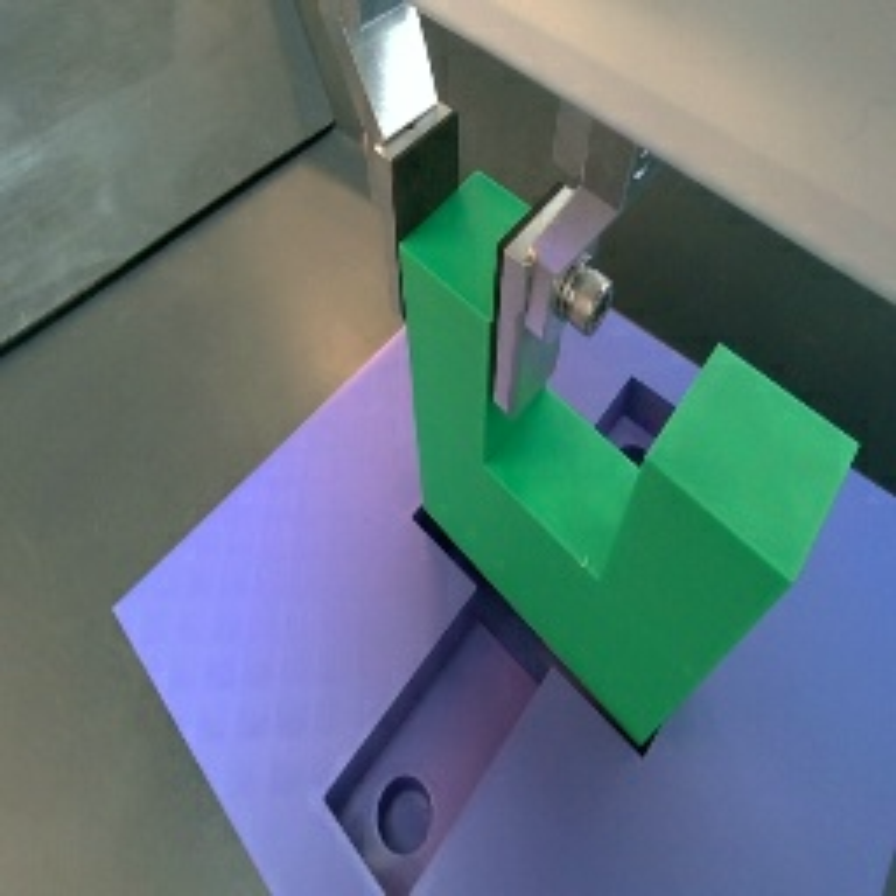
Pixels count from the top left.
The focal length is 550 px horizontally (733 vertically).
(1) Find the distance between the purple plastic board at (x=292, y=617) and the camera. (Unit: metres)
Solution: Close to 0.200 meters.
